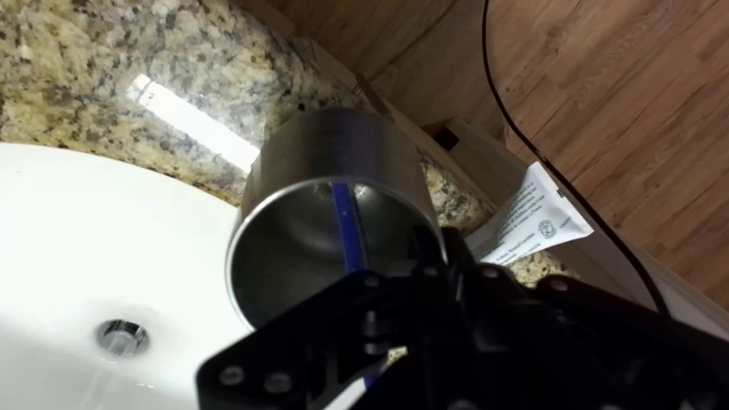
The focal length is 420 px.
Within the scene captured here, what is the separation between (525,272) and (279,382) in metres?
0.265

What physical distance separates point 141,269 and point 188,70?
0.273 meters

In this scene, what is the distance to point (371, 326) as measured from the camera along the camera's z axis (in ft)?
0.391

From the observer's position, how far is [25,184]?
329mm

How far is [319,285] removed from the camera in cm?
21.5

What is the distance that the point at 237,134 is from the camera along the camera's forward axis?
24.3cm

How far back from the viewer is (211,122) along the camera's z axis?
238 millimetres

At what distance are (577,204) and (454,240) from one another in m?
0.475

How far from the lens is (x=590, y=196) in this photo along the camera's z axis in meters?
1.327

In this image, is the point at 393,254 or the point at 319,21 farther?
the point at 319,21

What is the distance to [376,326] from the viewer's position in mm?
120

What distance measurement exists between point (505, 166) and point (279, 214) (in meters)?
0.687

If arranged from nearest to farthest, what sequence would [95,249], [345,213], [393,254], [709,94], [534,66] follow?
[345,213]
[393,254]
[95,249]
[534,66]
[709,94]

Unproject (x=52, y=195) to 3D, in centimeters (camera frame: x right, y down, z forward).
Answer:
(-25.6, -1.0, 34.3)

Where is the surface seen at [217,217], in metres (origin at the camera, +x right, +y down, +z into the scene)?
(-0.133, 0.009, 0.378)

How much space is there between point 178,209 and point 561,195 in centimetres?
30.7

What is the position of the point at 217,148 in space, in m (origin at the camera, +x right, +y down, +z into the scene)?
(-0.086, -0.035, 0.245)

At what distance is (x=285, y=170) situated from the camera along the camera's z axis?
0.508ft

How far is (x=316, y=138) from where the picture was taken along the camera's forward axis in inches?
6.51

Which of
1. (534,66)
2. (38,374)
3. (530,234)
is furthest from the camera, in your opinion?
(534,66)

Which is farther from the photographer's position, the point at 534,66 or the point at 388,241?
the point at 534,66

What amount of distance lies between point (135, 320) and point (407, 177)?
43.8 centimetres

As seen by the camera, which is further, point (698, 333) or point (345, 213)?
point (345, 213)
